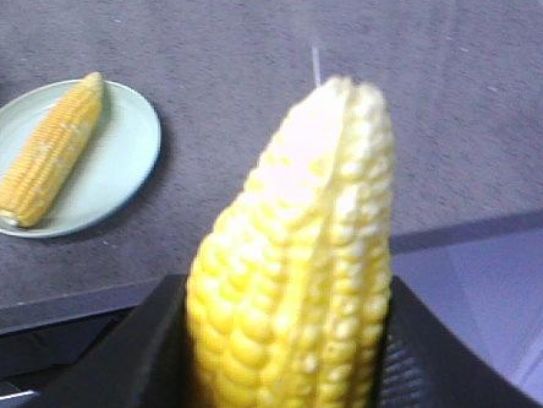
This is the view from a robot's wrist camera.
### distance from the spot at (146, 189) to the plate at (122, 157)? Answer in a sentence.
distance from the spot at (146, 189) to the plate at (122, 157) is roughly 4.5 cm

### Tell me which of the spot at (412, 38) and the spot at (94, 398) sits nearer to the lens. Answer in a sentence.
Looking at the spot at (412, 38) and the spot at (94, 398), what sits nearer the lens is the spot at (94, 398).

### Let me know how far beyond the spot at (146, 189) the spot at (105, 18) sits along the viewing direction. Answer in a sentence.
How much farther the spot at (105, 18) is than the spot at (146, 189) from the camera: 14.8 cm.

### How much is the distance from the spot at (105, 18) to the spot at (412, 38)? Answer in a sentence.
The distance of the spot at (105, 18) from the spot at (412, 38) is about 37.8 cm.

